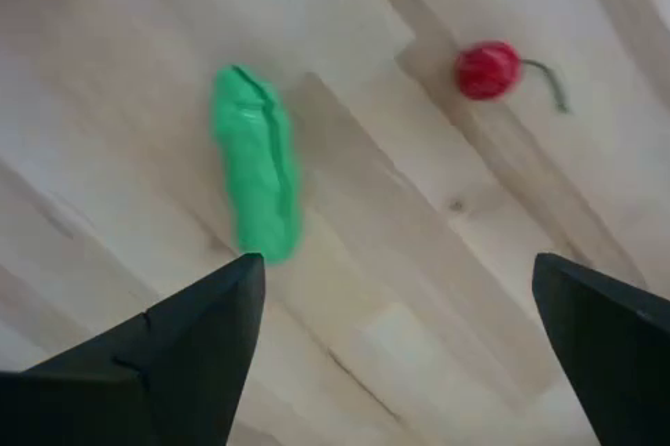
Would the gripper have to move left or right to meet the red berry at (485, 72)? Looks like right.
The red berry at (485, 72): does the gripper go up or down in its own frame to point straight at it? You'd move up.
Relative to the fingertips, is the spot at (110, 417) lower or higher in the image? In the image, the spot at (110, 417) appears lower than the fingertips.
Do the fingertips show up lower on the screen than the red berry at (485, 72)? Yes.
